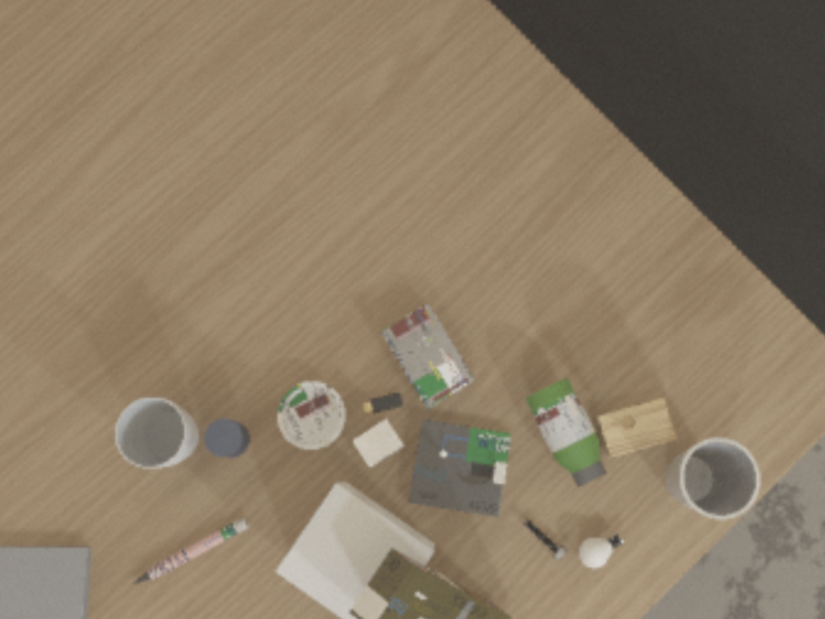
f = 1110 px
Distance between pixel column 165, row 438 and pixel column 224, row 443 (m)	0.070 m
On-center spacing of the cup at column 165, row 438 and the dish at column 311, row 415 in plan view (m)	0.131 m
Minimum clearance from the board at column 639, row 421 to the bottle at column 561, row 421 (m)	0.009 m
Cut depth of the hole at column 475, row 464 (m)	0.007 m
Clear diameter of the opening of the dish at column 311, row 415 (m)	0.054 m
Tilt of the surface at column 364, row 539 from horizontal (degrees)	0°
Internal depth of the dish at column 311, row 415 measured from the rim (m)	0.013 m
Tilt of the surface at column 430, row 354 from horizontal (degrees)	0°
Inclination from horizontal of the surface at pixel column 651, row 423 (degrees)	0°
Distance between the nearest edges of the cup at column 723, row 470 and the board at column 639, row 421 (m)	0.014 m
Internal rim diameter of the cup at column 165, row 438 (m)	0.058 m
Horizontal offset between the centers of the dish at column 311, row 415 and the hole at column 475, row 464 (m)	0.158 m
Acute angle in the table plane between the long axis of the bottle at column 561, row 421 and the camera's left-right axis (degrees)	64°
